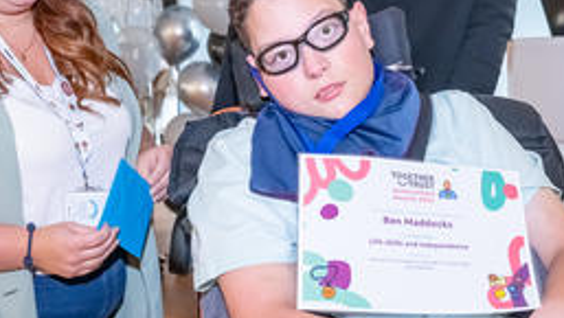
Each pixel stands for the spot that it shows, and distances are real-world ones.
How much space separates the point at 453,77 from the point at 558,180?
454mm

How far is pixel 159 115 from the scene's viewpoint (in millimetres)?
7249

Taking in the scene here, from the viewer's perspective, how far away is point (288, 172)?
134cm

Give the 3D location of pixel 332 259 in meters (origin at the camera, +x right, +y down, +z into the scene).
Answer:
(0.07, 0.14, 1.24)

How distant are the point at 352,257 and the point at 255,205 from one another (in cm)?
19

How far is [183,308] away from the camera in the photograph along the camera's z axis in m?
4.91

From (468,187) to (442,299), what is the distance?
18 cm

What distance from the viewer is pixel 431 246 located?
126 centimetres

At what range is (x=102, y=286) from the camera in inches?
62.5

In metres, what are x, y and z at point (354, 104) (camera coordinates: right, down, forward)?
(0.12, -0.09, 1.40)

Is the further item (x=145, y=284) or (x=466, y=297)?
(x=145, y=284)

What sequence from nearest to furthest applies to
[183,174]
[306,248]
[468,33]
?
1. [306,248]
2. [183,174]
3. [468,33]

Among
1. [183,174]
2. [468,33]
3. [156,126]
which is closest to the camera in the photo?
[183,174]

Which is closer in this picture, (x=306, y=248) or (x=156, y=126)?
(x=306, y=248)

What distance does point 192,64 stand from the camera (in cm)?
516

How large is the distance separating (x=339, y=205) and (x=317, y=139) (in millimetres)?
167

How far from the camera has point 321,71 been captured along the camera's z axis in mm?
1368

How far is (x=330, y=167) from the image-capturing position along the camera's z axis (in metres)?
1.27

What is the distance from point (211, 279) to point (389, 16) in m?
0.56

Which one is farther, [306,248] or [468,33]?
[468,33]

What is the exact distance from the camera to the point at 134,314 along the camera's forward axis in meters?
1.68

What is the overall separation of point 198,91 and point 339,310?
3743 millimetres

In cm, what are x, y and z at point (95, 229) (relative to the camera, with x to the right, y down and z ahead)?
(-30, 11, 140)
